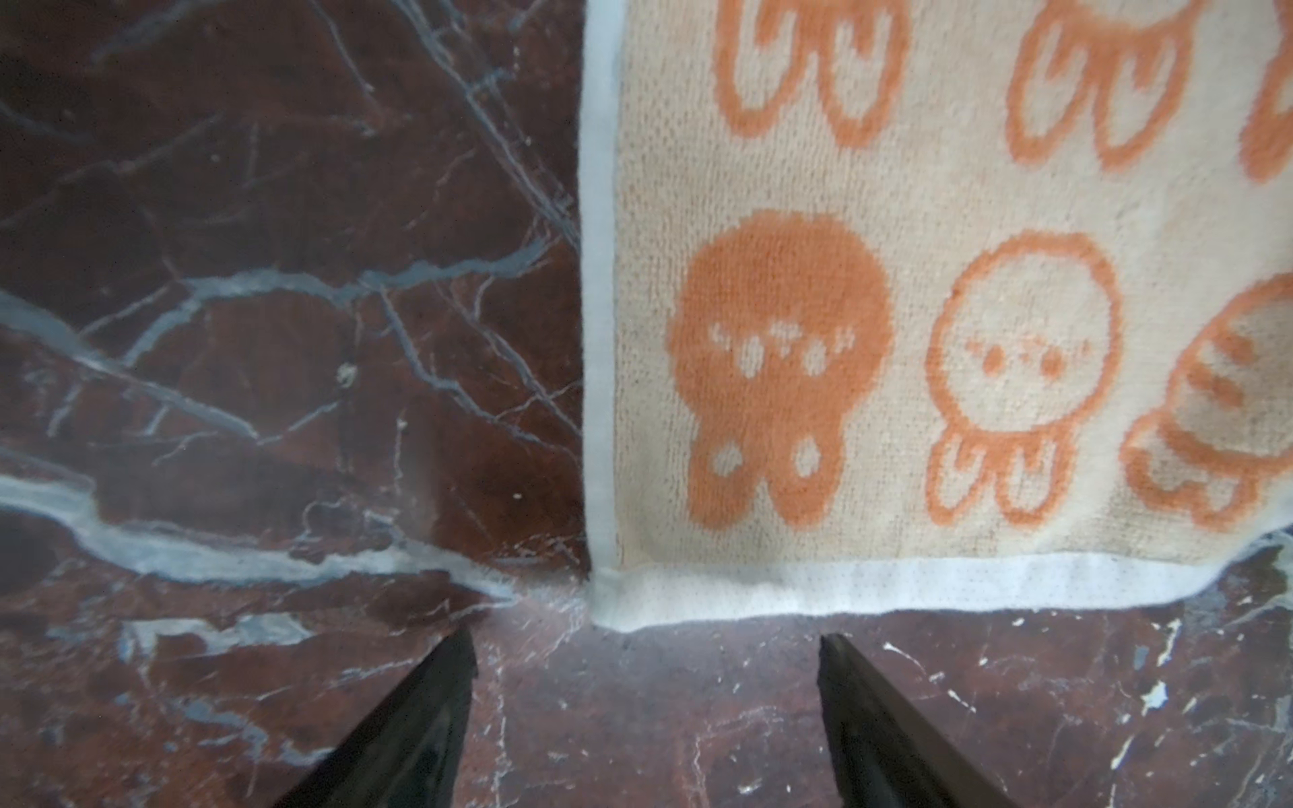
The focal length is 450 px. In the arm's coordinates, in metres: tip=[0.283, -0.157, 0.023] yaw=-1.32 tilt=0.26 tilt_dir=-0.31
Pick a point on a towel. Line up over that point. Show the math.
Towel: pixel (940, 220)
Spot straight below the gripper: (630, 609)
Gap right in the picture ≈ 0.065 m
Gap up in the picture ≈ 0.085 m
Picture right, in the arm's axes = (cos(yaw), sin(yaw)) = (cos(-1.32), sin(-1.32)) = (0.248, -0.969)
Picture up, in the arm's axes = (-sin(yaw), cos(yaw)) = (0.969, 0.248)
Move = gap right · picture right + gap up · picture up = 0.065 · (0.248, -0.969) + 0.085 · (0.969, 0.248) = (0.098, -0.042) m
Target = tip + move = (0.283, -0.157) + (0.098, -0.042) = (0.381, -0.199) m
Distance to move = √(0.098² + (-0.042)²) = 0.107 m
Lined up already (within 0.02 m)? 0.107 ≥ 0.02, so no
